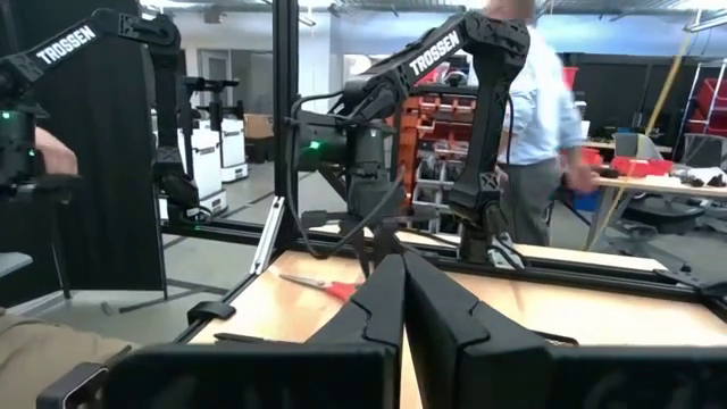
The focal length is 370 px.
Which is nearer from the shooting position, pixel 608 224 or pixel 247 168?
pixel 608 224

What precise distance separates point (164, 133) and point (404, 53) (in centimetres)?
46.5

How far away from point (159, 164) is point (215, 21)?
458.7 cm

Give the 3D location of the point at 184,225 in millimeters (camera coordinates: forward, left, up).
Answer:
(743, 368, -38)

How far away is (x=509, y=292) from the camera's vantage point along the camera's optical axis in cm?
59.4

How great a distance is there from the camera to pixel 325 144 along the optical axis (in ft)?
1.51

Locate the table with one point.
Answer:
(500, 305)

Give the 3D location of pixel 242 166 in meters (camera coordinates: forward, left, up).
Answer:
(3.918, 1.316, 0.435)

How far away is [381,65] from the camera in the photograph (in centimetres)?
48.6

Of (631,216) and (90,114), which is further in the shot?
(631,216)

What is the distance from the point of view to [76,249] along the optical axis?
6.217ft

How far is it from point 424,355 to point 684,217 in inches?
132.89

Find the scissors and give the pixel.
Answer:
(309, 282)

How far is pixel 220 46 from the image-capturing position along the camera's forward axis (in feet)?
14.68

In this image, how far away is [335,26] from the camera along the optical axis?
4.58m

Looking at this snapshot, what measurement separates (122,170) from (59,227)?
18.17 inches

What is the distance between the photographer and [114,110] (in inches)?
68.27

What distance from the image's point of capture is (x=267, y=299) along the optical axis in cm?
54.1

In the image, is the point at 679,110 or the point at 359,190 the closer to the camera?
the point at 359,190
